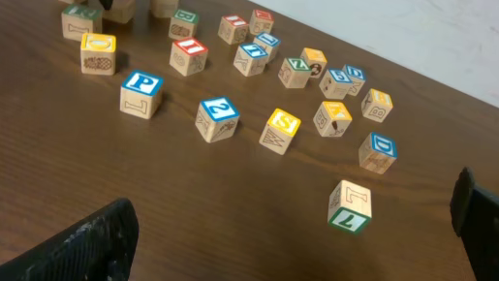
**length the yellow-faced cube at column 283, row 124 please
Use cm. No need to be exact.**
Roughly 4 cm.

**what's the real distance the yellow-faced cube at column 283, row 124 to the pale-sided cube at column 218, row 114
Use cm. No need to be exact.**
Best guess: 7 cm.

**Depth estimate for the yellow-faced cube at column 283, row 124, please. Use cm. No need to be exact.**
Roughly 32 cm from the viewpoint.

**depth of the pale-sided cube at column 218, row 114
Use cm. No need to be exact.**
30 cm from the camera.

